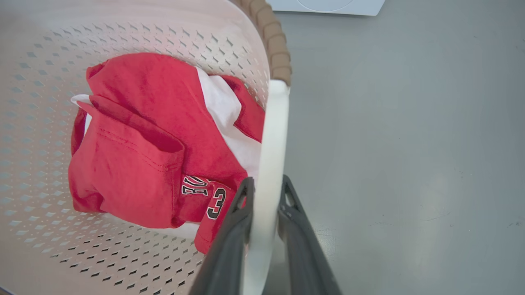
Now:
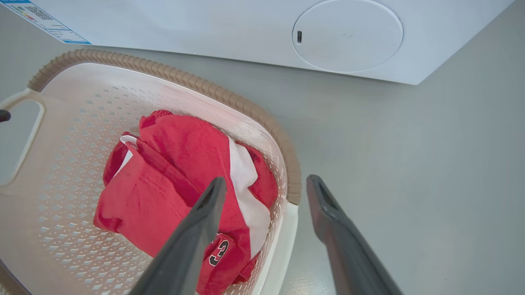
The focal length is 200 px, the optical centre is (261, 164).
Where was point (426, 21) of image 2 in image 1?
out of view
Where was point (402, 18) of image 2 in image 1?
out of view
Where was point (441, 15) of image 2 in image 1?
out of view
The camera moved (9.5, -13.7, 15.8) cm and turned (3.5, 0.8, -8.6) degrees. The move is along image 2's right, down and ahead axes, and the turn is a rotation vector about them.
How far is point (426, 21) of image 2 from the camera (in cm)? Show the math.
Same point in image 1: out of view, so can't triangulate
Depth by eye ~ 15.1 cm
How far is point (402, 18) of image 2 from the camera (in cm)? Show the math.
Same point in image 1: out of view, so can't triangulate
Depth by eye ~ 15.7 cm
